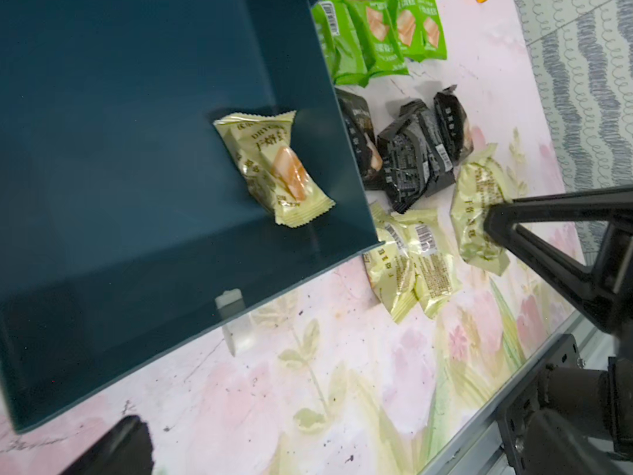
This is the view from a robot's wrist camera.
To point the jaws dead-on at the drawer at <90, 143>, how much should they move horizontally and vertically in the end effector's frame, in cm? Left by 12.9 centimetres, up by 2.5 centimetres.
How far forward of the tool tip is the drawer at <90, 143>, along the tool axis, in cm? 13.7 centimetres.
